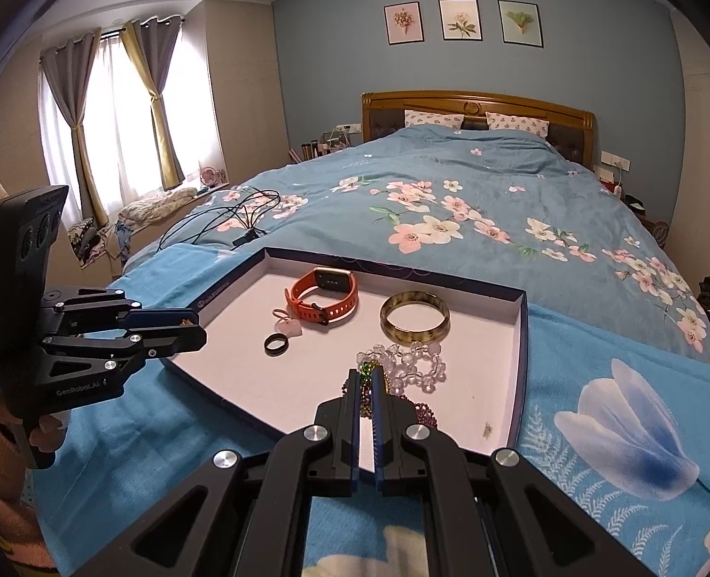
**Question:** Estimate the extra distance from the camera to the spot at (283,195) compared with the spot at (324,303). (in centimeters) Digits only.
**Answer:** 72.3

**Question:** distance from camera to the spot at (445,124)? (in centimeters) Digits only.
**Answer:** 168.7

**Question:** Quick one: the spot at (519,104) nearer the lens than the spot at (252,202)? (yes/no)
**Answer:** no

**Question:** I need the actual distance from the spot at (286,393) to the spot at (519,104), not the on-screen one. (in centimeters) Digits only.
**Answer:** 217.9

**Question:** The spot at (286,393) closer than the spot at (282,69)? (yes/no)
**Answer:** yes

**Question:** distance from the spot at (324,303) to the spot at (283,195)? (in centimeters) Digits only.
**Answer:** 84.1

